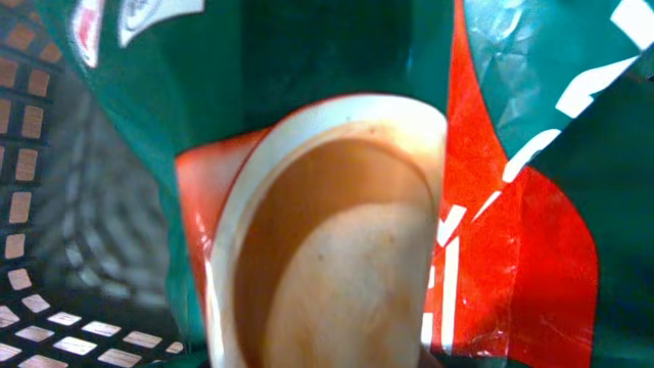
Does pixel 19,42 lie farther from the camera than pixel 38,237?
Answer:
Nope
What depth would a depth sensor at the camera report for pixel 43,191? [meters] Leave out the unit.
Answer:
0.28
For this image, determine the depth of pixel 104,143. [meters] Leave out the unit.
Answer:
0.29
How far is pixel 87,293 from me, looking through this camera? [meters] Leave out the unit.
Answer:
0.28
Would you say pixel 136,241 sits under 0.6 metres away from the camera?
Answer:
Yep
